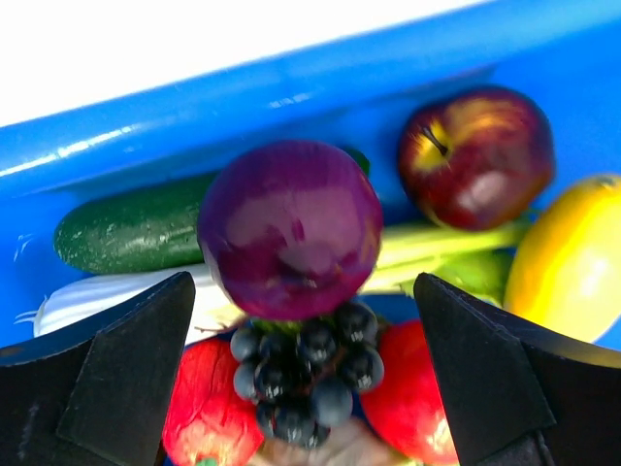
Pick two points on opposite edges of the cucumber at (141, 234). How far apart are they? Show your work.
Actual size ~ 4.2 cm
Opposite edges: (131, 190), (149, 270)
Size in pixels = sqrt((149 - 131)**2 + (270 - 190)**2) = 82 px
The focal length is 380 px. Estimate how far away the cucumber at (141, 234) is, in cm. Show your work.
Distance from the camera = focal length * actual size / size in pixels = 380 * 4.2 / 82 = 19.5 cm
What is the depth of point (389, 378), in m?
0.21
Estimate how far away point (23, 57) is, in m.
0.19
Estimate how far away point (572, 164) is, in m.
0.20
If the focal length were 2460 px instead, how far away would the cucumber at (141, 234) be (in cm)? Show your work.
Distance from the camera = focal length * actual size / size in pixels = 2460 * 4.2 / 82 = 126.0 cm
